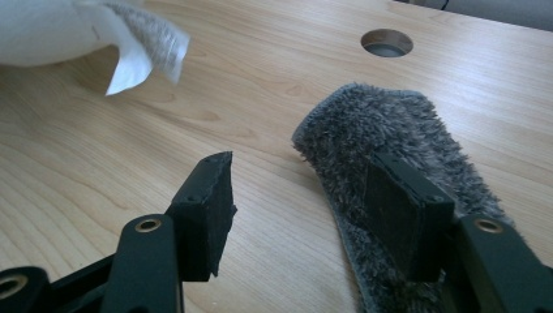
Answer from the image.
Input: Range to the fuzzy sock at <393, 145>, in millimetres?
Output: About 137 millimetres.
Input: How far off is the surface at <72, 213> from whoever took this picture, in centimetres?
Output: About 18.7 centimetres.
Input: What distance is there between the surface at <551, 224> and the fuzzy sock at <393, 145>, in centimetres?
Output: About 11.5 centimetres.
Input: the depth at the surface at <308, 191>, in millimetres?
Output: About 186 millimetres.
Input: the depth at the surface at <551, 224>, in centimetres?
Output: About 16.3 centimetres.
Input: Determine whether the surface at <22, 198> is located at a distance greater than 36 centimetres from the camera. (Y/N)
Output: N.
